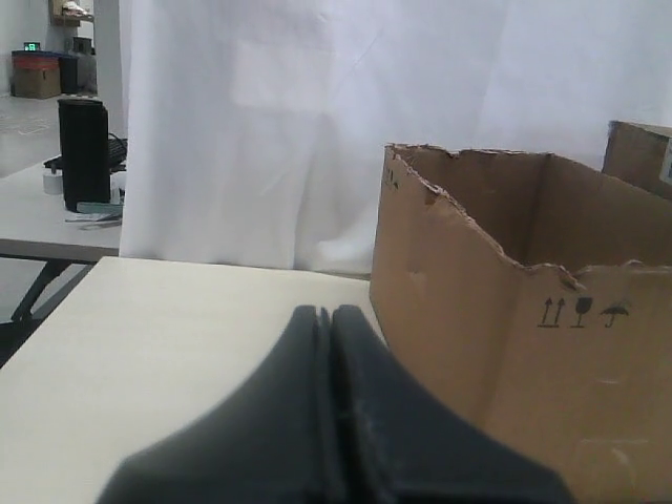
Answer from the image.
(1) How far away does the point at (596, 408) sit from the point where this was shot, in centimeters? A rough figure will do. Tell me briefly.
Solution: Measured from the camera, the point at (596, 408) is 34 cm away.
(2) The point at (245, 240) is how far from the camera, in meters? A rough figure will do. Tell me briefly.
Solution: The point at (245, 240) is at a depth of 0.67 m.
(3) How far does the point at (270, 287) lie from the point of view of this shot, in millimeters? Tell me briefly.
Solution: From where the picture was taken, the point at (270, 287) is about 641 mm away.
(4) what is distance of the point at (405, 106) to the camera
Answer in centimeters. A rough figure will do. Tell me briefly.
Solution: From where the picture was taken, the point at (405, 106) is about 63 cm away.
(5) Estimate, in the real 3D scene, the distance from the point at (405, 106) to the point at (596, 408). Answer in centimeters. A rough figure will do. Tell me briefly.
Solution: The estimated distance from the point at (596, 408) to the point at (405, 106) is 41 cm.
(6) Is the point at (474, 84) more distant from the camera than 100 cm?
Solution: nope
